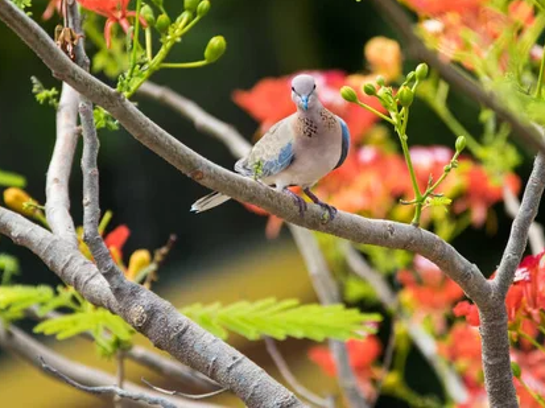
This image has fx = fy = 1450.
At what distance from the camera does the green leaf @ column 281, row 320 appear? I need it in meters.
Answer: 1.665 meters.
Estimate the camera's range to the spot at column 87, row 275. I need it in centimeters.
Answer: 147.0 centimeters.
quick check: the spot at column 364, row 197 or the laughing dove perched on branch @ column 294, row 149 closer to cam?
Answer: The laughing dove perched on branch @ column 294, row 149.
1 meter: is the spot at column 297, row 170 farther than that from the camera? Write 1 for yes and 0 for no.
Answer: 1
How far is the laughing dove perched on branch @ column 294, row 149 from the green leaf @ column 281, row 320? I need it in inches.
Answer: 8.0 inches.
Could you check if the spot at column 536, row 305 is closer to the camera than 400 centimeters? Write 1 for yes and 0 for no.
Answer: 1
